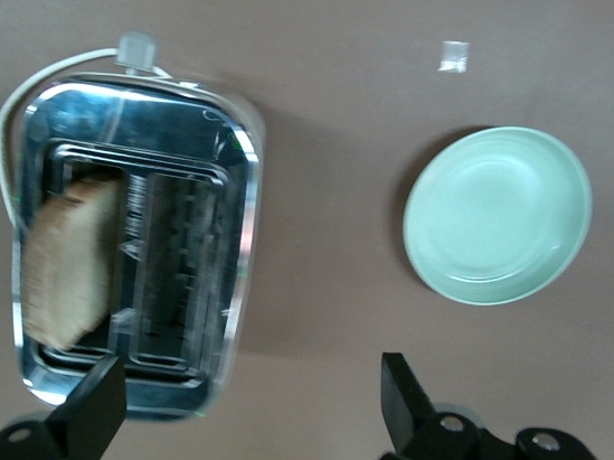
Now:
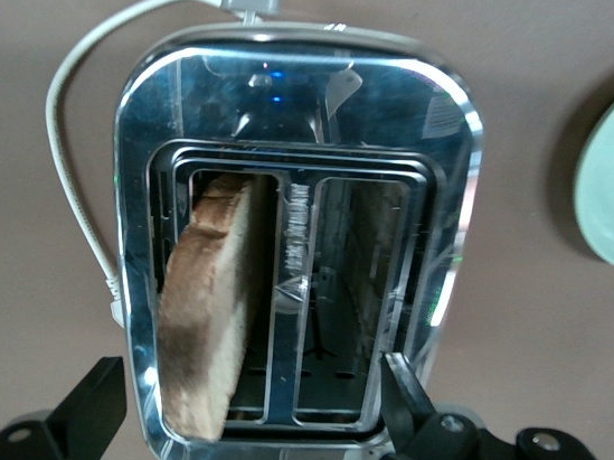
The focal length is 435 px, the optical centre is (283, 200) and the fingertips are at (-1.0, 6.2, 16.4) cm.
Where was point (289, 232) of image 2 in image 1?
[128, 207]
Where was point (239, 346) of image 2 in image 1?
[99, 299]
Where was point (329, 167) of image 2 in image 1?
[158, 167]
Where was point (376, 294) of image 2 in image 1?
[198, 268]
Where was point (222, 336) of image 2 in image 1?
[74, 273]
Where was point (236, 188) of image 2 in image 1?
[105, 179]
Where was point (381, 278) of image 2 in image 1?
[200, 253]
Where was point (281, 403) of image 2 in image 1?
[121, 342]
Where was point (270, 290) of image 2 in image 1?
[118, 252]
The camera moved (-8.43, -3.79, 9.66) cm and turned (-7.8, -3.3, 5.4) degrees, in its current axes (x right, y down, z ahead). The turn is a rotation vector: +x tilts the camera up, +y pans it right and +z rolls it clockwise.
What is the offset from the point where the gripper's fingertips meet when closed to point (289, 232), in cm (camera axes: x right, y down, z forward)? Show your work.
In image 1: (128, 207)
Lens distortion: small
With the camera's turn undone = (128, 207) rotated by (7.8, 3.3, -5.4) degrees = (154, 161)
Disparity in x = 154 − 289 = -135 px
Pixels from centre = 154 − 283 = -129 px
Depth = (focal length × move right − pixels from centre × move ahead) ÷ disparity = (435 × (-8.43) − (-129) × 9.66) ÷ (-135) = (-3667.05 − (-1246.14)) ÷ (-135) = -2420.91 ÷ (-135) = 17.9 cm
Right of the camera = (x − centre x) × depth ÷ focal length = (289 − 283) × 17.9 ÷ 435 = 0.2 cm
Down from the camera = (y − centre y) × depth ÷ focal length = (232 − 200) × 17.9 ÷ 435 = 1.3 cm
From the fingertips = (right, down, depth) − fingertips = (0.2, 1.3, 17.9) − (-1.0, 6.2, 16.4) = (1.2, -4.9, 1.5) cm
Between the fingers? no
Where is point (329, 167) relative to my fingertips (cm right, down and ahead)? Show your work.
In image 1: (158, 167)
Lens distortion: small
With the camera's turn undone = (158, 167) rotated by (7.8, 3.3, -5.4) degrees = (177, 118)
Disparity in x = 177 − 329 = -152 px
Pixels from centre = 177 − 283 = -106 px
Depth = (focal length × move right − pixels from centre × move ahead) ÷ disparity = (435 × (-8.43) − (-106) × 9.66) ÷ (-152) = (-3667.05 − (-1023.96)) ÷ (-152) = -2643.09 ÷ (-152) = 17.4 cm
Right of the camera = (x − centre x) × depth ÷ focal length = (329 − 283) × 17.4 ÷ 435 = 1.8 cm
Down from the camera = (y − centre y) × depth ÷ focal length = (167 − 200) × 17.4 ÷ 435 = -1.3 cm
From the fingertips = (right, down, depth) − fingertips = (1.8, -1.3, 17.4) − (-1.0, 6.2, 16.4) = (2.8, -7.5, 1.0) cm
Between the fingers? no
